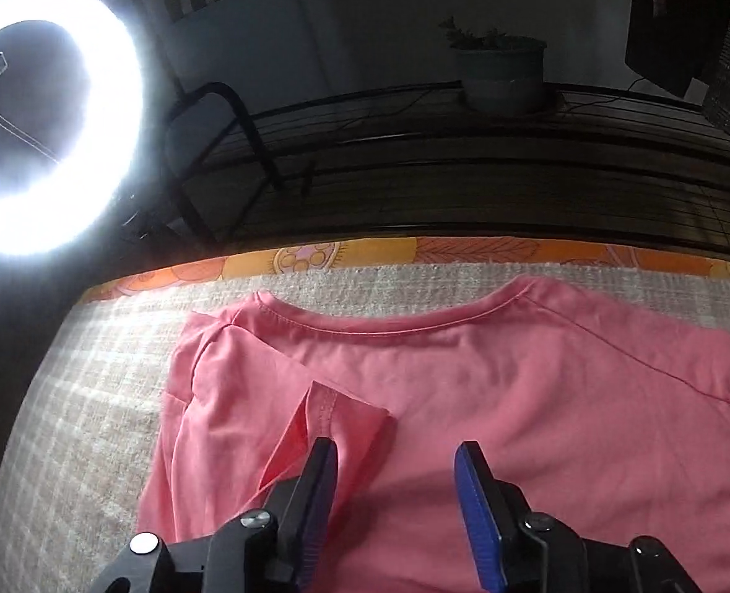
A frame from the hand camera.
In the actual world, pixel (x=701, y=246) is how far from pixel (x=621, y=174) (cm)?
24.6 cm

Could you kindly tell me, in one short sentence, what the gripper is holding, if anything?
The gripper is open and does not appear to be holding anything.

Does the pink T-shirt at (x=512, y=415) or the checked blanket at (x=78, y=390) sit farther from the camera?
the checked blanket

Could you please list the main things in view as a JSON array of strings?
["pink shirt", "pale checked cloth", "orange floral fabric", "glowing ring light", "potted plant", "black metal frame", "two gripper fingers"]

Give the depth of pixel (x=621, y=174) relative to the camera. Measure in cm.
67.7 cm

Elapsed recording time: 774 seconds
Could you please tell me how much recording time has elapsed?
774 seconds

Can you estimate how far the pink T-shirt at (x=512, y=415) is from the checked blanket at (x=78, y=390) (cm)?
34.3 cm

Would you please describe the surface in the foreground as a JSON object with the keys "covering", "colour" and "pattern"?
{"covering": "cloth", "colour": "beige-grey", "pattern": "checked"}

